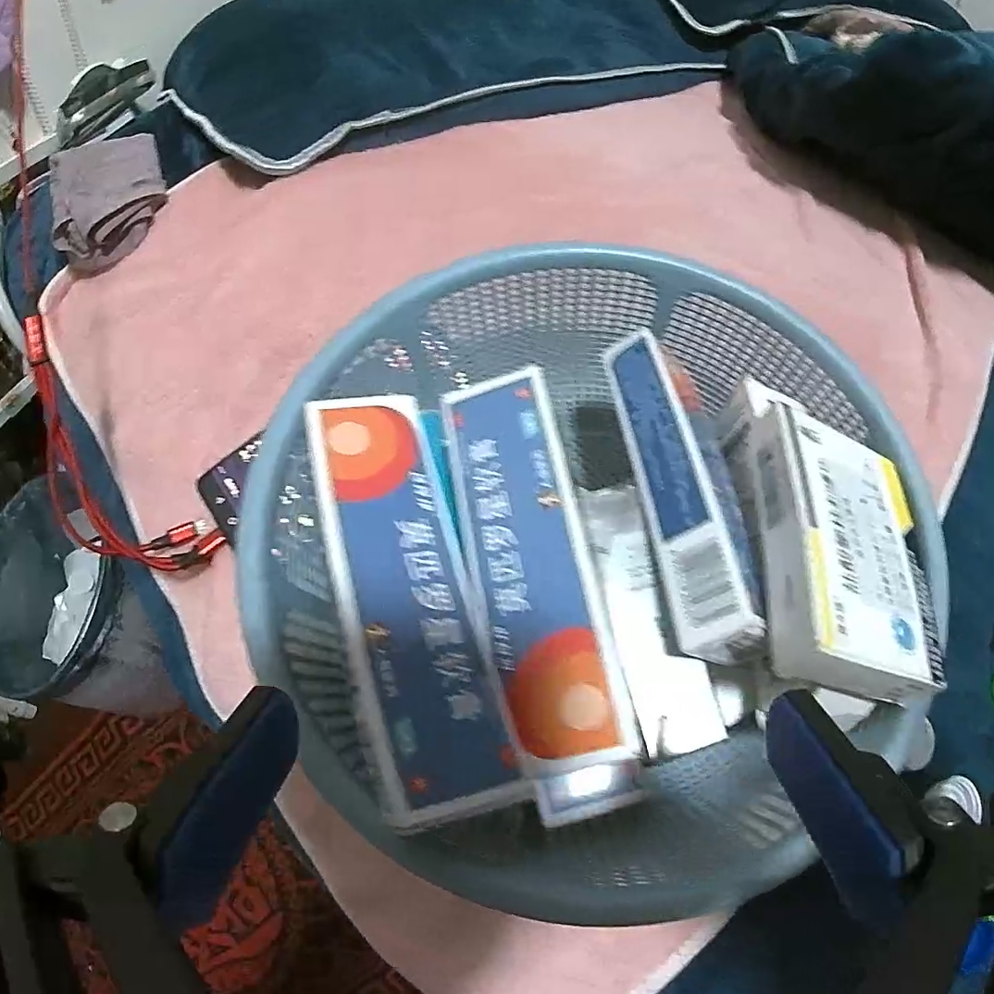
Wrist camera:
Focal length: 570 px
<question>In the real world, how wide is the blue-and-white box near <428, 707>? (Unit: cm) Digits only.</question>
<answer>3.5</answer>
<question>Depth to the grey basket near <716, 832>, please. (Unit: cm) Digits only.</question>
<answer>15.8</answer>
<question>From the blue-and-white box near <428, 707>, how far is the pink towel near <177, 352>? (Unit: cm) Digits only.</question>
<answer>27.0</answer>
